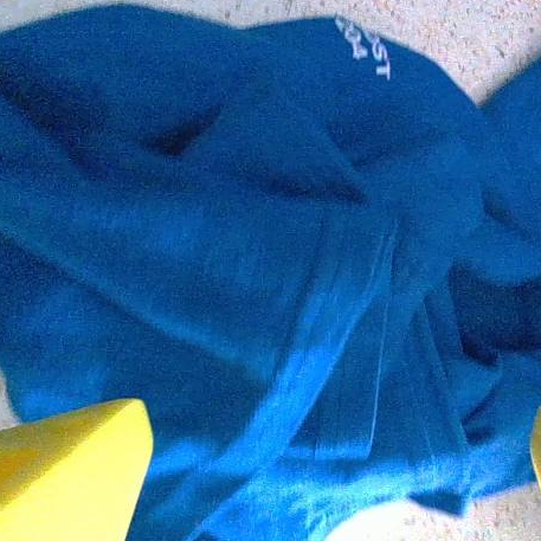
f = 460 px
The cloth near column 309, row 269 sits 4.1 cm from the gripper's fingertips.
